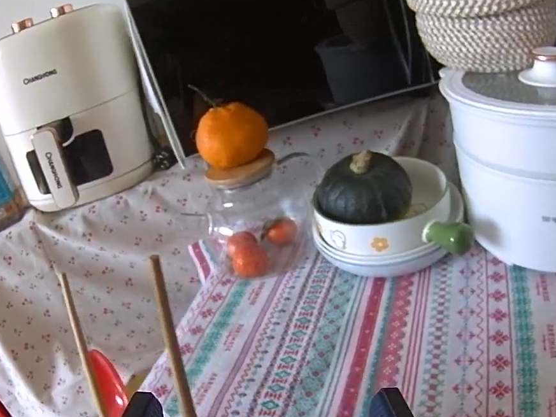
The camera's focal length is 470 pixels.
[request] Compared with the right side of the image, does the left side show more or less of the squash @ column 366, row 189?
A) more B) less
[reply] B
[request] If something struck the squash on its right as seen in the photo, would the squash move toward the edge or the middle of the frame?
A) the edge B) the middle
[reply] B
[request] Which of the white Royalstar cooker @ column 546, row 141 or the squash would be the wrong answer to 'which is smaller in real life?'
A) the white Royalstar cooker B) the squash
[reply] A
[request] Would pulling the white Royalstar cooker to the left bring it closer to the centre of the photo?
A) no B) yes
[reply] B
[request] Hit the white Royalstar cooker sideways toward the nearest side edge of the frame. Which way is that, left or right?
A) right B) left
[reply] A
